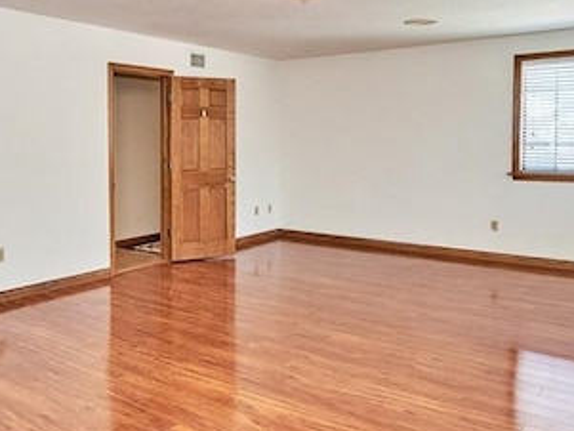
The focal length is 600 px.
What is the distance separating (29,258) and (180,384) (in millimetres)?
2337

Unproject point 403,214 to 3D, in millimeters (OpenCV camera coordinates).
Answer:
(1296, -36, 7196)

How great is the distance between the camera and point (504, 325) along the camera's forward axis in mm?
4533

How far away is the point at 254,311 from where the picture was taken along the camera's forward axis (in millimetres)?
4630

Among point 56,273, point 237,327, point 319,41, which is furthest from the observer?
point 319,41

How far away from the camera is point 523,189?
652 centimetres

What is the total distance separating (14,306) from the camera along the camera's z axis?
4.51 m

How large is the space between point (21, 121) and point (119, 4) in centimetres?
128

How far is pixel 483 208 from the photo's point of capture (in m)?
6.75

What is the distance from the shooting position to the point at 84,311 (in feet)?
14.6

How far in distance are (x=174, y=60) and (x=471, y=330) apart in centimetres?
384

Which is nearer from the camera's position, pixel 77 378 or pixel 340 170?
pixel 77 378

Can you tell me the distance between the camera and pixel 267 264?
20.8ft

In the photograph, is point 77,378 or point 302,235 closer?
point 77,378

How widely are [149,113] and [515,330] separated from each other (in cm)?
493

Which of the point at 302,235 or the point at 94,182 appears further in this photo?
the point at 302,235

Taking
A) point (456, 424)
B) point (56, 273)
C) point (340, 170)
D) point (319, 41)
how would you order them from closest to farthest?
1. point (456, 424)
2. point (56, 273)
3. point (319, 41)
4. point (340, 170)

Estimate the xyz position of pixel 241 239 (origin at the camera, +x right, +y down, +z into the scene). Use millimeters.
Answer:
(-594, 279, 7366)

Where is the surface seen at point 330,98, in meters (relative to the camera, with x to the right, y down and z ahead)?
(0.52, -1.48, 7.51)

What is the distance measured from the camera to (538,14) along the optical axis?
529cm

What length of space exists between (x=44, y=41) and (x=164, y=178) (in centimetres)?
193

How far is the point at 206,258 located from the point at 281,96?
261 cm

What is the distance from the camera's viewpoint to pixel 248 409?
9.83ft
